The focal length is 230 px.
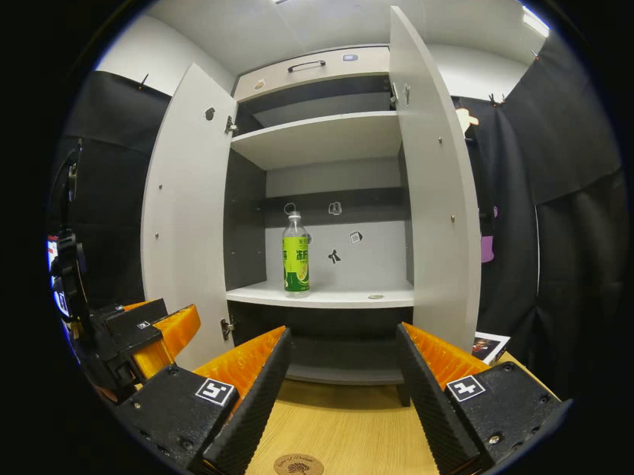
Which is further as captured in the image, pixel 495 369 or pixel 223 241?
pixel 223 241

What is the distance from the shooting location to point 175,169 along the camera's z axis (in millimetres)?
378

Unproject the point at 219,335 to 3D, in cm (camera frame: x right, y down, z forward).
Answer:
(-25.3, 27.3, 49.3)

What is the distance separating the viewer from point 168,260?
1.207 feet

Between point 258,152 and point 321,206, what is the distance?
0.950ft

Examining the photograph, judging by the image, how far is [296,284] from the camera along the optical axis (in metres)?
0.542

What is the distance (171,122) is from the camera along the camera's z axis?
12.85 inches

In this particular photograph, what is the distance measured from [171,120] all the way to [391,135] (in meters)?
0.536

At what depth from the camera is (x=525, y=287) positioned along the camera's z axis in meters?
0.669

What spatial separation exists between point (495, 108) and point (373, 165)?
2.989ft

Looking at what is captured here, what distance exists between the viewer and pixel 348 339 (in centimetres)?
66.9

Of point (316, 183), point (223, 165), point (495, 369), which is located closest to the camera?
point (495, 369)

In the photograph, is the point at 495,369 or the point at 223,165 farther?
the point at 223,165

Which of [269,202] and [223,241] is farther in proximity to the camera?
[269,202]

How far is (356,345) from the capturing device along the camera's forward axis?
0.611 meters

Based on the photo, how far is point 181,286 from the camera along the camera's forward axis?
1.307ft

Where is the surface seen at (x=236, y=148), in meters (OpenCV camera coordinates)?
(-0.239, -0.297, 0.602)

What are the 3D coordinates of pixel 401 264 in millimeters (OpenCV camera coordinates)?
(257, 91, 672)

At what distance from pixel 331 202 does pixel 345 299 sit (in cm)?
40.2

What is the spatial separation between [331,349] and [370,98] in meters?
0.841

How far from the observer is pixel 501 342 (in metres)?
0.384

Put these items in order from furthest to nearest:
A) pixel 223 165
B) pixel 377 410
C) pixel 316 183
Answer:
pixel 316 183
pixel 223 165
pixel 377 410

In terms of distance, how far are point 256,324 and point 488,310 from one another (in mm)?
936
